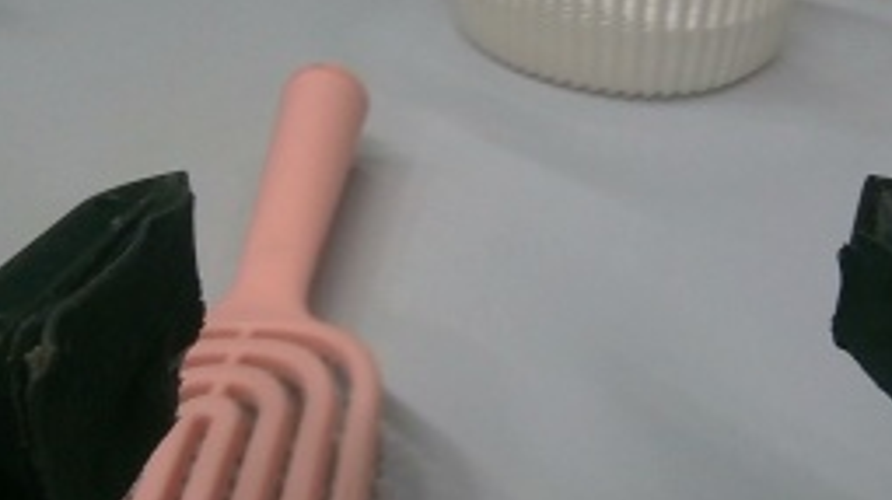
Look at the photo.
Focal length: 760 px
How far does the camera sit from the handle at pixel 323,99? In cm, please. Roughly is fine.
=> 24 cm
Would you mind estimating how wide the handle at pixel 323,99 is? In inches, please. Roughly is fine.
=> 1 in
